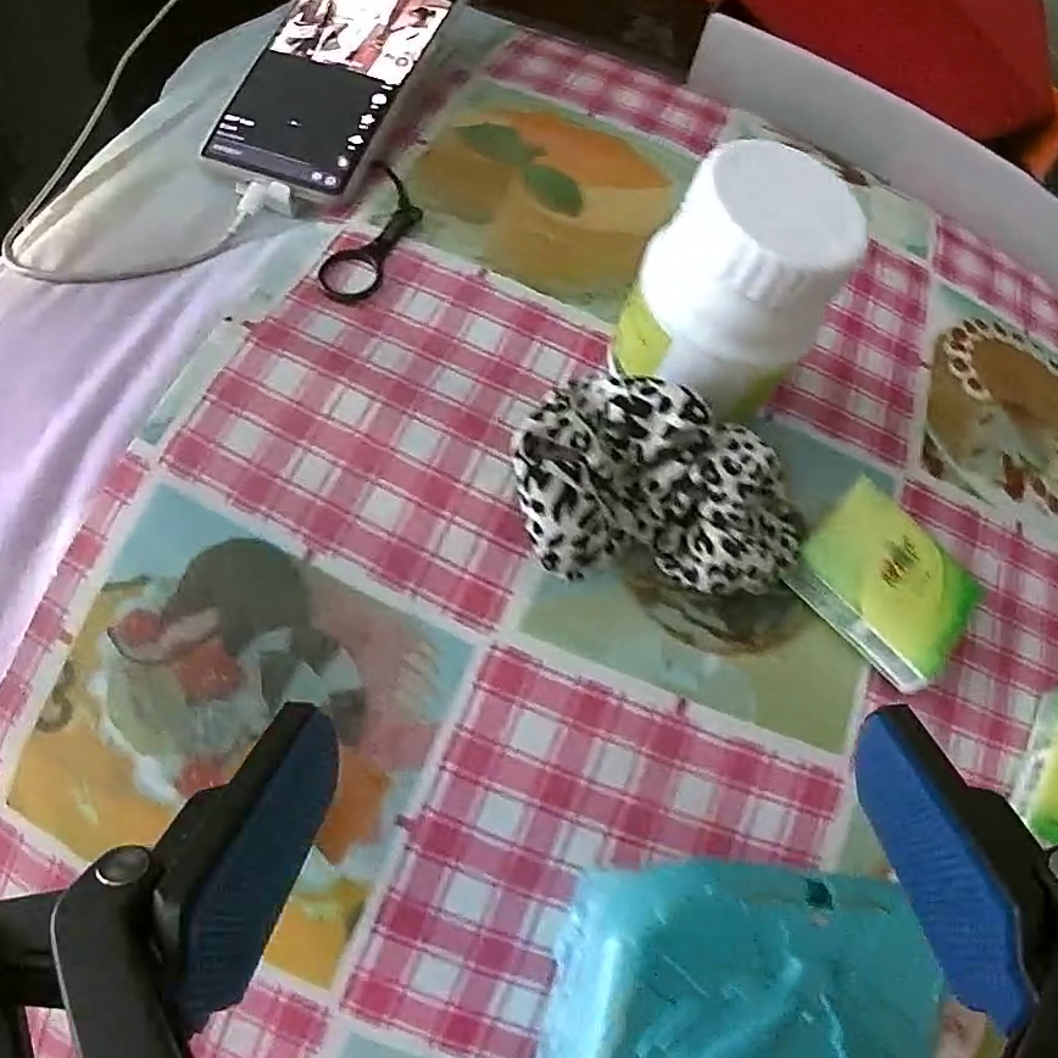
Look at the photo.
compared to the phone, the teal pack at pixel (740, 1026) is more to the right in this shot.
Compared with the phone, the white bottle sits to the right in the photo.
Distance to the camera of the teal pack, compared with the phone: closer.
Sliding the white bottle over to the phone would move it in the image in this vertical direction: up.
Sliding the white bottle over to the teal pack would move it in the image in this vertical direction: down.
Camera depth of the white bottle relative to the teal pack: farther.
